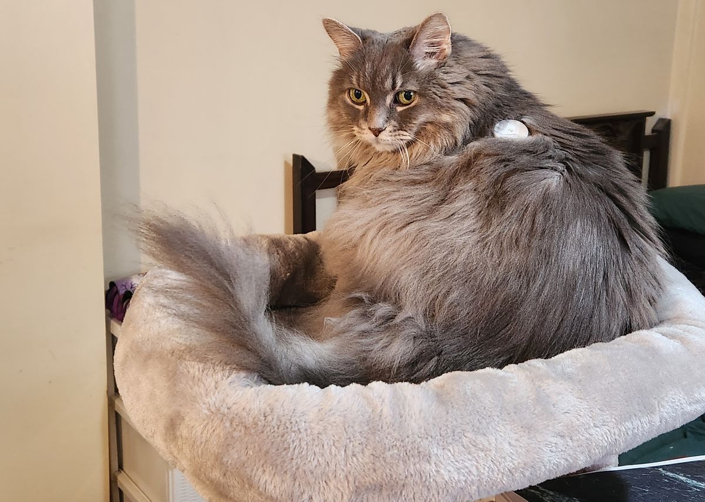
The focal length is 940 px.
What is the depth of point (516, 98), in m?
0.81
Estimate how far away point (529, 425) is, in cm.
63.4
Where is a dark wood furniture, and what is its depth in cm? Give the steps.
Location: (602, 126)
Edge pixels: (295, 193), (670, 137)
Size in pixels = sqrt((670 - 295)^2 + (193 - 137)^2) = 379 px
Actual size ≈ 60.0 cm
Depth = focal length * actual size / size in pixels = 940 * 60.0 / 379 = 148.8 cm
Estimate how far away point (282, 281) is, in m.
0.88
